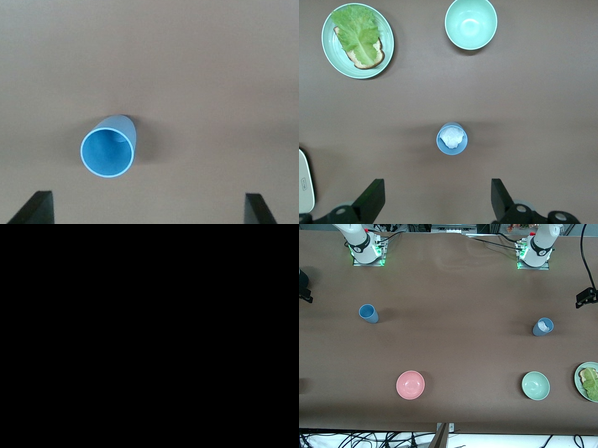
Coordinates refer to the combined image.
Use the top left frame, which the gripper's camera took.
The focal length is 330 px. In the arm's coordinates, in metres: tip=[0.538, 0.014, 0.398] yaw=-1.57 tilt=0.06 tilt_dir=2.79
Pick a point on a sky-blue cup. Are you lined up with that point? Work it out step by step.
Sky-blue cup: at (108, 147)
Going straight down, the gripper lands at: (170, 76)
Error right in the picture ≈ -0.103 m
Error up in the picture ≈ -0.113 m
Picture right, in the arm's axes = (cos(yaw), sin(yaw)) = (cos(-1.57), sin(-1.57)) = (0.001, -1.000)
Picture up, in the arm's axes = (-sin(yaw), cos(yaw)) = (1.000, 0.001)
Move = error right × picture right + error up × picture up = -0.103 × (0.001, -1.000) + (-0.113) × (1.000, 0.001) = (-0.113, 0.103) m
Target = tip + move = (0.538, 0.014) + (-0.113, 0.103) = (0.425, 0.117) m
Distance to move = √((-0.113)² + 0.103²) = 0.153 m
Lined up (within 0.02 m)? 0.153 ≥ 0.02, so no
